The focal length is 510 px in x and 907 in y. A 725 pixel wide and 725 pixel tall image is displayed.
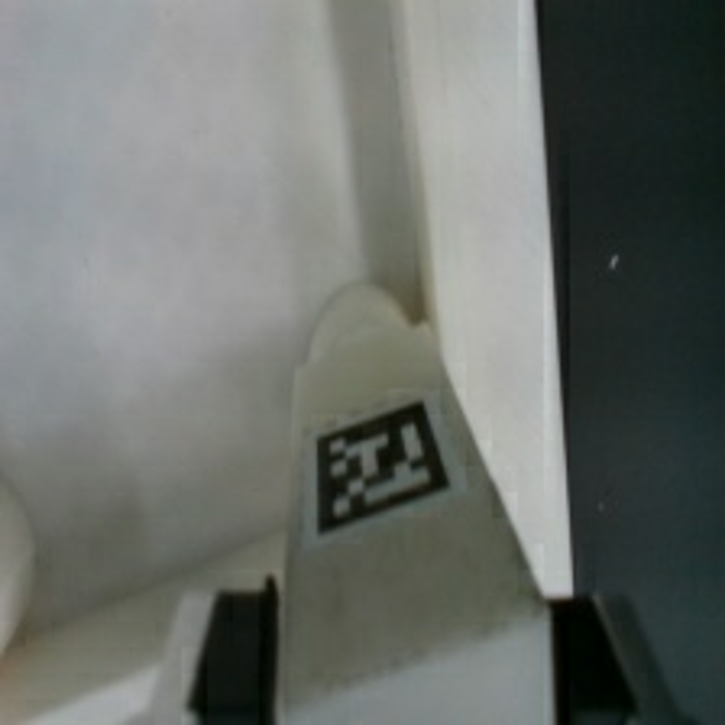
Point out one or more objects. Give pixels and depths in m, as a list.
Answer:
- leg (393,487): 0.080 m

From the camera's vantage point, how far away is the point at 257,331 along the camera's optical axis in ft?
0.470

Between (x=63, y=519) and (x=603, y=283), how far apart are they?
16.1 centimetres

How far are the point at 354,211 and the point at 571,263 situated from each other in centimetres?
6.3

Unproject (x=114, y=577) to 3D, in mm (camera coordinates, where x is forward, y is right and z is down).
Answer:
(152, -75, 37)

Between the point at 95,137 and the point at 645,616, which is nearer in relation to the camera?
the point at 95,137

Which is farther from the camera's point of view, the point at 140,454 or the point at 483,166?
the point at 140,454

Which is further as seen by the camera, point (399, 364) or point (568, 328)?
point (568, 328)

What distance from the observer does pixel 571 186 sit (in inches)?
5.67

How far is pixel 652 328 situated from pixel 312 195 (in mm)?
103

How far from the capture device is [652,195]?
147 mm

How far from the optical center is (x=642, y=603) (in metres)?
0.170

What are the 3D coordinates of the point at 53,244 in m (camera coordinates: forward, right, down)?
(0.135, -0.083, -0.017)

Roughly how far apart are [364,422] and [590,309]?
8.8 cm

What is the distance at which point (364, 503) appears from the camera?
0.079 meters

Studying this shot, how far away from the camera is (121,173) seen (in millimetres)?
133

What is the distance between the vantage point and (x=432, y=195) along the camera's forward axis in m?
0.113

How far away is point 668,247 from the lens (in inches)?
5.90
